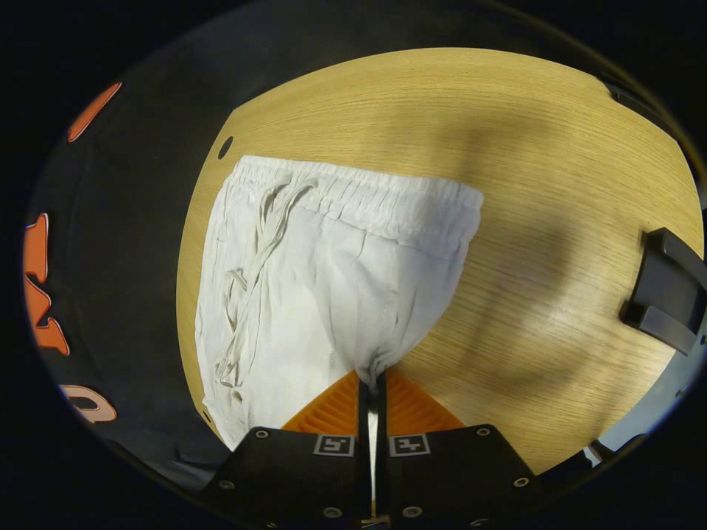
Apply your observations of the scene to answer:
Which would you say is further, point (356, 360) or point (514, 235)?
point (356, 360)

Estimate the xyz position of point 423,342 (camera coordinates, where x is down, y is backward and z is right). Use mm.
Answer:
(50, -122, 39)

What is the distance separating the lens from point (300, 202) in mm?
181

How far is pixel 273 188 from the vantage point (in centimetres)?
20.1

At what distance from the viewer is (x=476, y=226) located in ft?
0.354

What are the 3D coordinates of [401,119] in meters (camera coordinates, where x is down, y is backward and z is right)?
(-0.123, -0.142, 0.034)

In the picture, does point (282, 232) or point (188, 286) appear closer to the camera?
point (282, 232)

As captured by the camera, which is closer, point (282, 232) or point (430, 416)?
point (430, 416)

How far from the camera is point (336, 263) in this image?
0.149 m

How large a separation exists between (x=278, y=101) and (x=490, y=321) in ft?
1.357

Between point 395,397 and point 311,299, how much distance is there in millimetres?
95

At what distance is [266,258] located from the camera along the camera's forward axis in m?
0.198

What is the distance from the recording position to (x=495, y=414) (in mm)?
89

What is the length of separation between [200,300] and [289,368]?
241 mm

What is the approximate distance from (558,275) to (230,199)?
1.082ft

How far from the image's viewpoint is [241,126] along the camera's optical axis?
341mm

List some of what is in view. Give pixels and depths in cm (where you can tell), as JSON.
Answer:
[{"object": "black block", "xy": [664, 298]}, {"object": "elastic waistband", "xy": [367, 199], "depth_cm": 14.4}, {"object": "trousers", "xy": [322, 287], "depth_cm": 15.4}]

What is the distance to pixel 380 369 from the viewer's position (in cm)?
12.5
